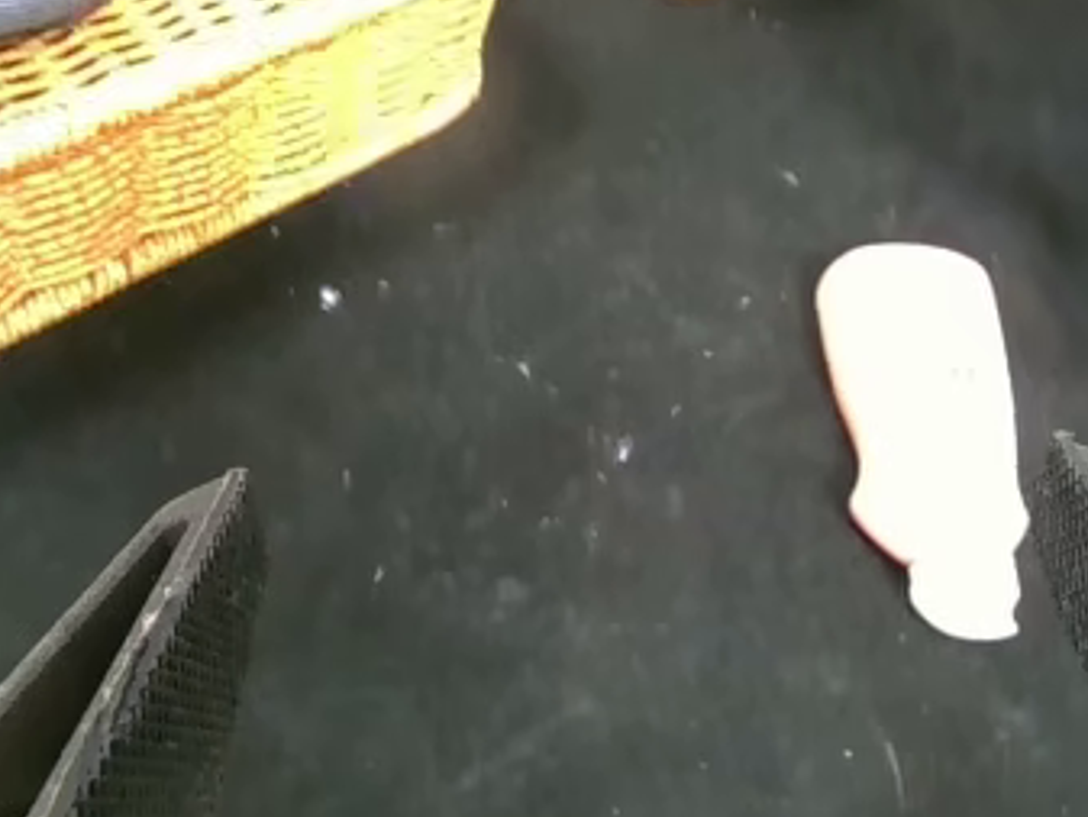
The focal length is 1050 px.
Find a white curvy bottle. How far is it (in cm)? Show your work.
Position in the image: (902, 298)
Edges: (897, 244), (962, 636)
Apparent size = √((962 − 897)² + (636 − 244)²) = 397 px
Physical size ≈ 11.6 cm
Depth = focal length × physical size ÷ apparent size = 1050 × 11.6 ÷ 397 = 30.7 cm
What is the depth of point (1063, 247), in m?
0.363
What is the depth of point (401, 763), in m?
0.245
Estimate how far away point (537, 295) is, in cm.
29.7
